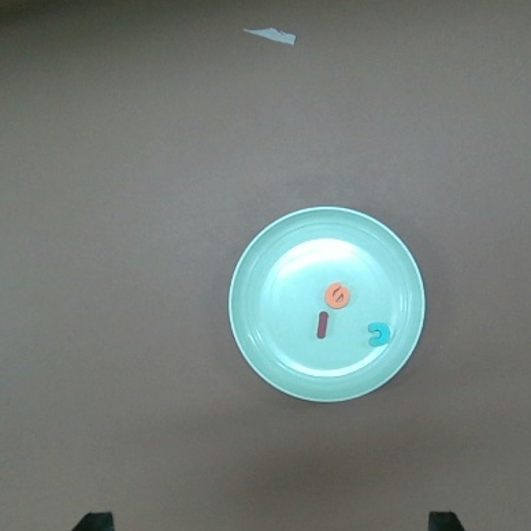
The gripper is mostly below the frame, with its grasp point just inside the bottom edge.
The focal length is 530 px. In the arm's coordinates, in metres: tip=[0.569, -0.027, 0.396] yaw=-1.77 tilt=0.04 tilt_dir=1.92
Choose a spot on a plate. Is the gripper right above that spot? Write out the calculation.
Plate: at (327, 286)
Where the gripper would land: (309, 342)
Offset right in the image ≈ 0.020 m
Offset up in the image ≈ 0.057 m
Image right, in the arm's axes = (cos(yaw), sin(yaw)) = (cos(-1.77), sin(-1.77)) = (-0.198, -0.980)
Image up, in the arm's axes = (-sin(yaw), cos(yaw)) = (0.980, -0.198)
Move = offset right * image right + offset up * image up = 0.020 * (-0.198, -0.980) + 0.057 * (0.980, -0.198) = (0.052, -0.031) m
New position = tip + move = (0.569, -0.027) + (0.052, -0.031) = (0.621, -0.058) m
Length of the move = sqrt(0.052^2 + (-0.031)^2) = 0.061 m
Lined up (within 0.02 m)? 0.061 >= 0.02, so no
